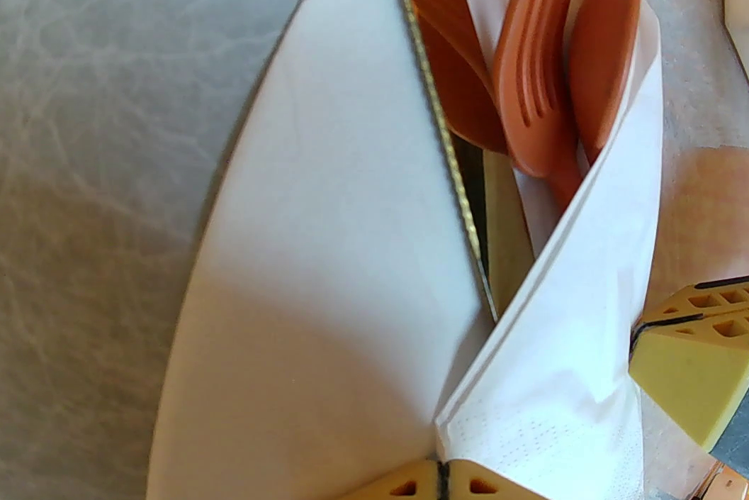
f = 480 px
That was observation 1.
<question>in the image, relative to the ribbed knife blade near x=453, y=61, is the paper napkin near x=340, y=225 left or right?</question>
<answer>left</answer>
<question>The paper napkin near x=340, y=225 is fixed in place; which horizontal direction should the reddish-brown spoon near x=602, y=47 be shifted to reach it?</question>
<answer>left</answer>
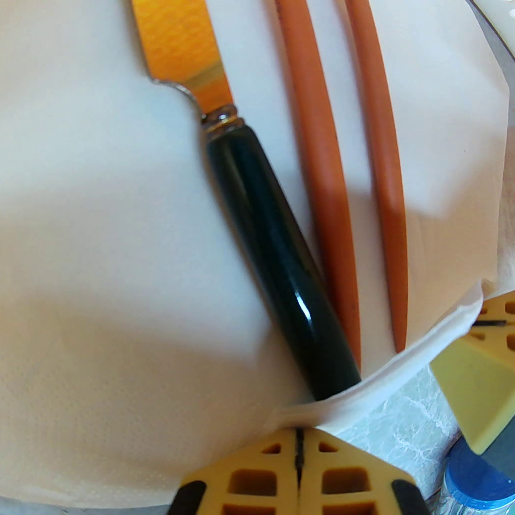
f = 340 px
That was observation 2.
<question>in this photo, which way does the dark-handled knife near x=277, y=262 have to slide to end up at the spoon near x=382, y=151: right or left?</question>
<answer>right</answer>
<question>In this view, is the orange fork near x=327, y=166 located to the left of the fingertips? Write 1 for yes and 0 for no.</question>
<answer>0</answer>
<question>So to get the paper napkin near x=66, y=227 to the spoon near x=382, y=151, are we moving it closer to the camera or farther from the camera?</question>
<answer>farther</answer>
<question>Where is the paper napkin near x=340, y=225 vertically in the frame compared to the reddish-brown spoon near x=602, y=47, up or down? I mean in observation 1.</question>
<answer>down</answer>
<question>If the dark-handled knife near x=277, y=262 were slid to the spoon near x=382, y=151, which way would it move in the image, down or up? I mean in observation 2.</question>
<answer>up</answer>
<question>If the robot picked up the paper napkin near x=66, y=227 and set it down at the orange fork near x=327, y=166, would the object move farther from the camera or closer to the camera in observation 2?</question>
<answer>farther</answer>
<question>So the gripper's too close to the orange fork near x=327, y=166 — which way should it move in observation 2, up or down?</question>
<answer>down</answer>
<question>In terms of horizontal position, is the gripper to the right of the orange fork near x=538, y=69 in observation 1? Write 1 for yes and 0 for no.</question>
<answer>0</answer>
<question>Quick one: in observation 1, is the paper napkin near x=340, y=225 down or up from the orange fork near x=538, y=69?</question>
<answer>down</answer>
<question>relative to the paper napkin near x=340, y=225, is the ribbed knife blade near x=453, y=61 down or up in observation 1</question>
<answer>up</answer>
